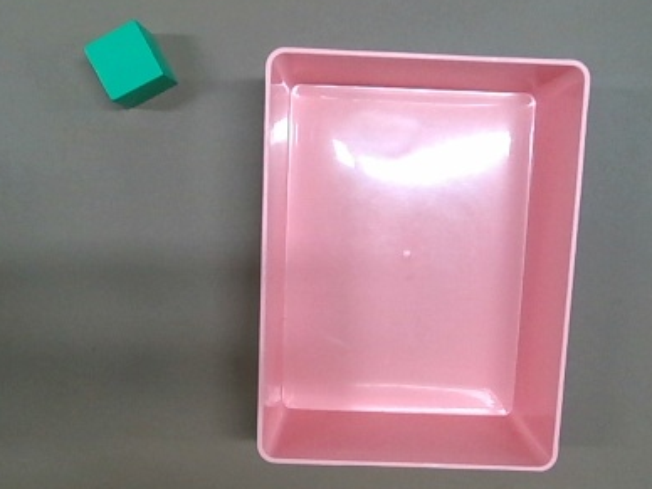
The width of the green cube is 0.054 m.
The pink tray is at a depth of 0.587 m.
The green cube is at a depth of 0.522 m.
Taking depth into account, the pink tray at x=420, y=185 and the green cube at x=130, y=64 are 0.266 m apart.
